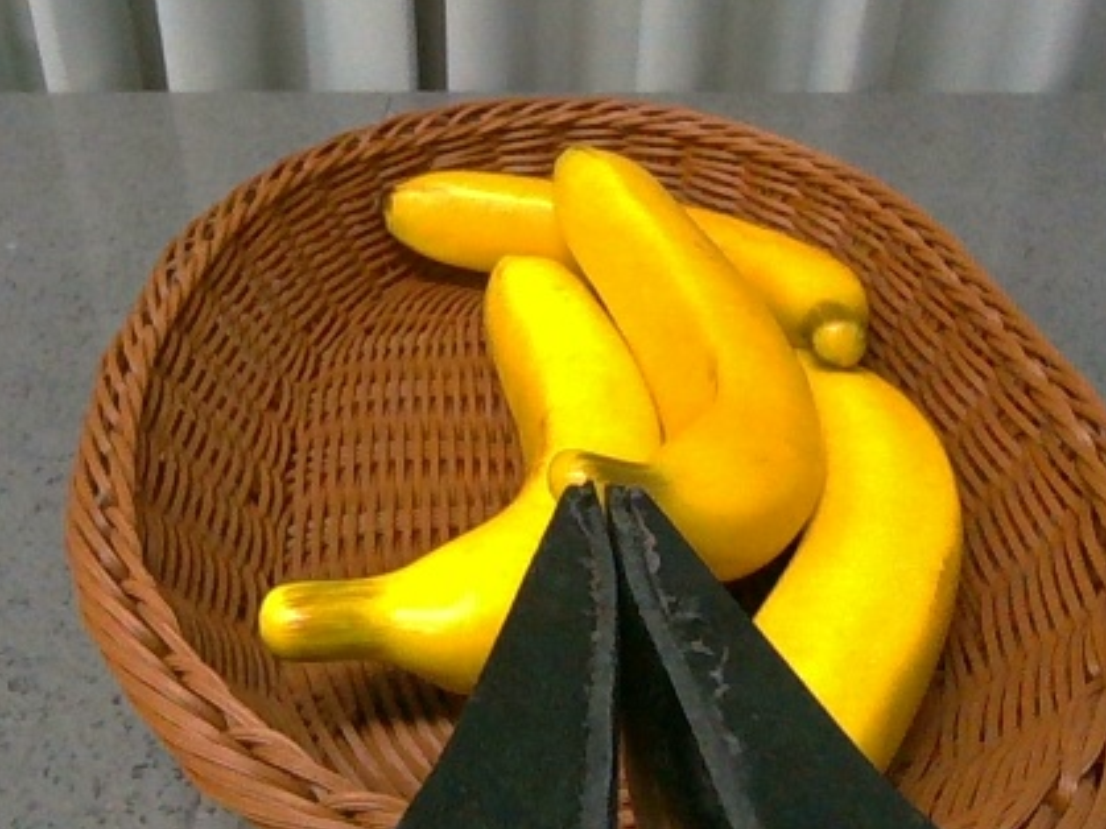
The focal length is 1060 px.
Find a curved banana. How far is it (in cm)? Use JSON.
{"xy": [859, 605], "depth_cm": 23.8}
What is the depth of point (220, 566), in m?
0.27
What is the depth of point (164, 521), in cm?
25.7
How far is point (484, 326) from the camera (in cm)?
39.5
